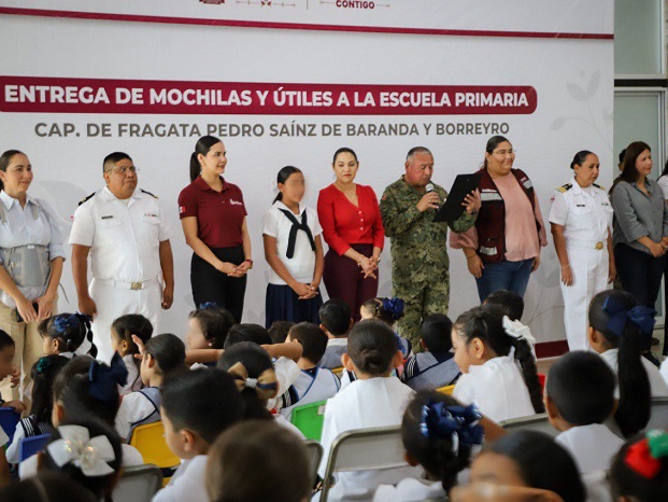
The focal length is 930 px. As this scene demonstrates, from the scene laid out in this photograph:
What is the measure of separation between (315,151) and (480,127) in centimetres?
128

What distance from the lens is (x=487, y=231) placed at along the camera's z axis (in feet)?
19.9

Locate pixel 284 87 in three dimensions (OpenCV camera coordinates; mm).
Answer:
(-316, -1042, 5928)

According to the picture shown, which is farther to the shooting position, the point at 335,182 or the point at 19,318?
the point at 335,182

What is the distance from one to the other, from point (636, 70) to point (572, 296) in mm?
2425

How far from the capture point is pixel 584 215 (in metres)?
6.27

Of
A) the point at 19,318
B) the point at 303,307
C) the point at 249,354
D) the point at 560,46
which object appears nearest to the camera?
the point at 249,354

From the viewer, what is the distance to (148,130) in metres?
5.59

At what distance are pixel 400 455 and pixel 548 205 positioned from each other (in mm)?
4495

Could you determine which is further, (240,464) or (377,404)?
(377,404)

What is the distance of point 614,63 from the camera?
7610mm

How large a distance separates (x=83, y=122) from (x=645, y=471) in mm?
4497

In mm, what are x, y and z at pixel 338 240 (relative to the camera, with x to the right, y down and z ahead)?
(27, -63, 5743)

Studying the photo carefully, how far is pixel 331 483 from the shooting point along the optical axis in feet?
8.45

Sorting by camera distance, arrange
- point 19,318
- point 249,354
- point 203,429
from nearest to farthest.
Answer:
point 203,429, point 249,354, point 19,318

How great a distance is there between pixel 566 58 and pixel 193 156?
9.66 ft

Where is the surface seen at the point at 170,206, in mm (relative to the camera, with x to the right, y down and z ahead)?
(-994, -271, 5646)

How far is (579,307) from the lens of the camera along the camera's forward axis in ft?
20.8

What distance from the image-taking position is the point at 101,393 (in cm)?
258

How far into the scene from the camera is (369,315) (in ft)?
14.5

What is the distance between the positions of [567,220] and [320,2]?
2221mm

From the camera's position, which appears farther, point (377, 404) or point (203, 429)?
point (377, 404)

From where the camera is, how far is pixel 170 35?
18.4ft
